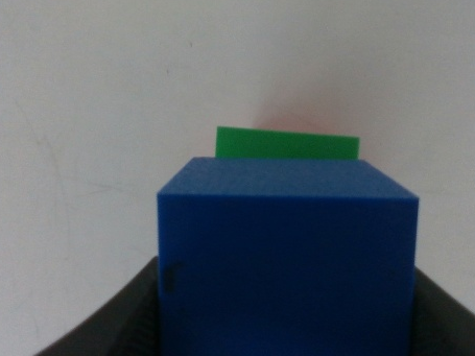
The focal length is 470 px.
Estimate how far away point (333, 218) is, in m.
0.099
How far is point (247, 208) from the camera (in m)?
0.097
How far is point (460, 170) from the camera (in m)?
0.257
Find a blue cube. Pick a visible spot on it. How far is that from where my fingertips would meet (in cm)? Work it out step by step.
Where the fingertips would meet: at (279, 292), depth: about 11.9 cm
Blue cube: at (288, 232), depth: about 9.8 cm
Forward = object depth - fingertip depth = 9.8 - 11.9 = -2.1 cm
Right of the fingertips: about 0.1 cm
Down from the fingertips: about -1.8 cm
Distance = sqrt(forward^2 + right^2 + down^2) = sqrt((-2.1)^2 + 0.1^2 + (-1.8)^2) = 2.8 cm
